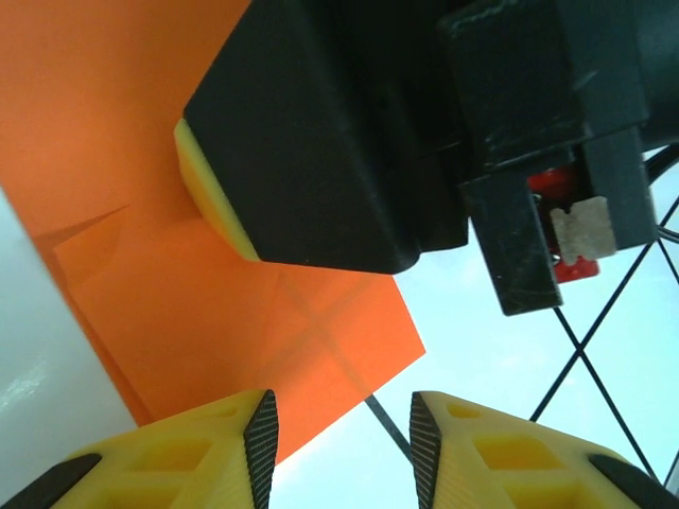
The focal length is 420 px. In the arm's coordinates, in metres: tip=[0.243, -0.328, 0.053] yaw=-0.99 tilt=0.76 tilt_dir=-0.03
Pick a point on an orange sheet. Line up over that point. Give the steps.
Orange sheet: at (189, 323)
Where the gripper would land: (275, 382)
Error right in the picture ≈ -0.026 m
Error up in the picture ≈ 0.018 m
Picture right, in the arm's axes = (cos(yaw), sin(yaw)) = (cos(-0.99), sin(-0.99)) = (0.549, -0.836)
Picture up, in the arm's axes = (-sin(yaw), cos(yaw)) = (0.836, 0.549)
Move = error right · picture right + error up · picture up = -0.026 · (0.549, -0.836) + 0.018 · (0.836, 0.549) = (0.001, 0.032) m
Target = tip + move = (0.243, -0.328) + (0.001, 0.032) = (0.244, -0.296) m
Distance to move = √(0.001² + 0.032²) = 0.032 m
Already lined up (within 0.02 m)? 0.032 ≥ 0.02, so no
